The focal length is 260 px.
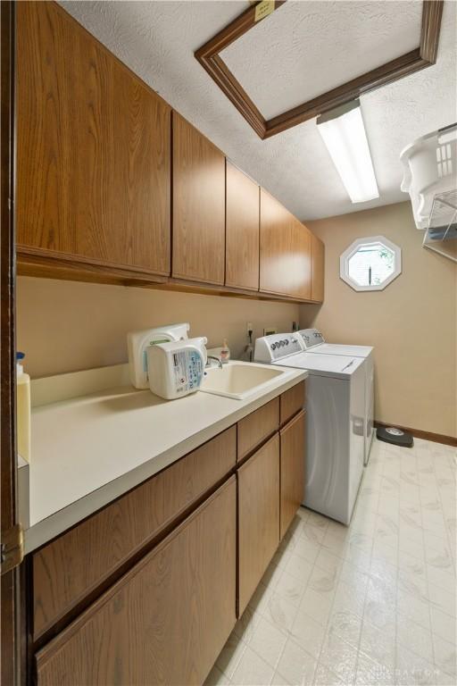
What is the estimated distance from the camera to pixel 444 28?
106 centimetres

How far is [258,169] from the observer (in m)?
2.05

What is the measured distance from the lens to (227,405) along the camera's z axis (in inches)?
39.6

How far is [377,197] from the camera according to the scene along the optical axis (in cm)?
252

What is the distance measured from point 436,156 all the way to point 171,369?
1.79 meters

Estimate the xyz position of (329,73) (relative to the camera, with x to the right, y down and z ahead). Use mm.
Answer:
(478, -1270, 1248)

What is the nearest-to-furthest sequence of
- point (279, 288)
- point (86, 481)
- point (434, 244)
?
1. point (86, 481)
2. point (279, 288)
3. point (434, 244)

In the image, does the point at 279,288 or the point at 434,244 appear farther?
the point at 434,244

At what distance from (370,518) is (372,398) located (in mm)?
1288

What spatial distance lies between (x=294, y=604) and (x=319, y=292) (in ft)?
8.80

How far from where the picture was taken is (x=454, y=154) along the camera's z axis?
4.54 ft

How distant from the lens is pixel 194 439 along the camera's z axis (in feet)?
2.51

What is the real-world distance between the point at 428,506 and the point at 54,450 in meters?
2.31

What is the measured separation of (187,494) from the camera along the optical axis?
77cm

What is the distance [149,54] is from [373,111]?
1.20 m

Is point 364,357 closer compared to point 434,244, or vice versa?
point 364,357

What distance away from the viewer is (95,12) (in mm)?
970

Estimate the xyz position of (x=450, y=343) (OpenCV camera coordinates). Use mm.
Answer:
(2165, 4, 2582)

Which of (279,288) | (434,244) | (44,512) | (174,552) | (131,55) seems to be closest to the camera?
(44,512)

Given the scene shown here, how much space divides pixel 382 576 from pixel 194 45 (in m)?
2.59

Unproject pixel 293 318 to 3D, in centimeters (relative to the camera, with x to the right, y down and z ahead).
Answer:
(80, -30, 326)

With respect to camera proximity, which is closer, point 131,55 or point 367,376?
point 131,55

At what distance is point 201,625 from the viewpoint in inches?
32.7
